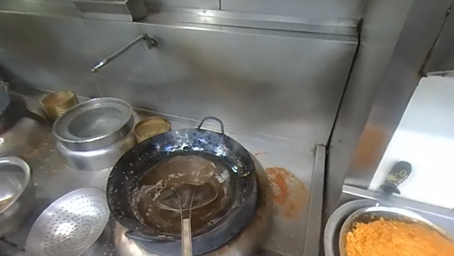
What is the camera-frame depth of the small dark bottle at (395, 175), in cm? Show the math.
Opposite edges: (405, 161), (388, 193)
True span across the line of sight ~ 8.6 cm
Span in pixels = sqrt((405 - 388)**2 + (193 - 161)**2) = 36 px
Focal length ~ 250 px
Distance from the camera = focal length * true span / span in pixels = 250 * 8.6 / 36 = 59.7 cm
